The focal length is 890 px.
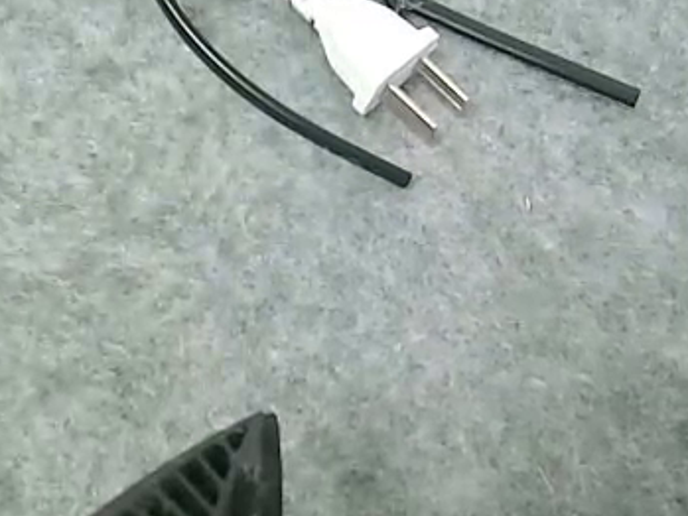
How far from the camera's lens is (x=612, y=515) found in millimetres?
174

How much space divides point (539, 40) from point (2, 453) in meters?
0.16

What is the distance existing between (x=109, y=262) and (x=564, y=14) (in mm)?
132

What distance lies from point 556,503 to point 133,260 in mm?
97

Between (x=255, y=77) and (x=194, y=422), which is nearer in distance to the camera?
(x=194, y=422)

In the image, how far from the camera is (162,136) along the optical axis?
19.4 centimetres

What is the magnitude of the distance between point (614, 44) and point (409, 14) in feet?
0.18

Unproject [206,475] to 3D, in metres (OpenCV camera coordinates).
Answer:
(-0.018, 0.028, 0.113)

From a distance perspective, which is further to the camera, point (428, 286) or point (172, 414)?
point (428, 286)

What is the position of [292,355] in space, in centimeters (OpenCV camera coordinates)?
(-1.0, 2.0, 17.7)

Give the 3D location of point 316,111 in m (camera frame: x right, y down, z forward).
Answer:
(-0.006, -0.033, 0.204)

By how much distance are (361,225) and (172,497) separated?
9.5 cm

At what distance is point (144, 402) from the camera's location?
168 mm

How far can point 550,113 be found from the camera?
8.45 inches

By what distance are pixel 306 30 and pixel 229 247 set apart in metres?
0.06

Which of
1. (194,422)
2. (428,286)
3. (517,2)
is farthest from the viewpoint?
(517,2)

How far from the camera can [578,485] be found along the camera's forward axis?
17.5 cm

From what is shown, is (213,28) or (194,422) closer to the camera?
(194,422)

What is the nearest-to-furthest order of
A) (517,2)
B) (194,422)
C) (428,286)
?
(194,422)
(428,286)
(517,2)

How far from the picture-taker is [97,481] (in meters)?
0.16

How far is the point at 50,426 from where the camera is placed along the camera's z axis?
16.4cm

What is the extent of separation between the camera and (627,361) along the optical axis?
18.9 cm

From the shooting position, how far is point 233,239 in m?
0.19
